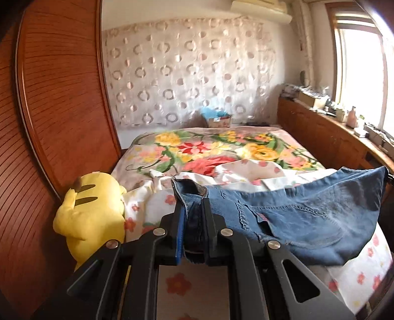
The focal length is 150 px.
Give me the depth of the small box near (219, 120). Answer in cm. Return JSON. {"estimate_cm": 178}
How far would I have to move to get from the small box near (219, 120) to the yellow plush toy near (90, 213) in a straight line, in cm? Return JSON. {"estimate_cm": 166}
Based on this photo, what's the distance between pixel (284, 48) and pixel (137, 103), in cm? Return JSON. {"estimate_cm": 220}
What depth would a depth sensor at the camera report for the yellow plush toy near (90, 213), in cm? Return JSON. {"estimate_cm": 37}
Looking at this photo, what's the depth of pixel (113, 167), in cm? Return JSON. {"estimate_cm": 98}
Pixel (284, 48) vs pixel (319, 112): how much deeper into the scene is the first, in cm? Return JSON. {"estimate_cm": 25}
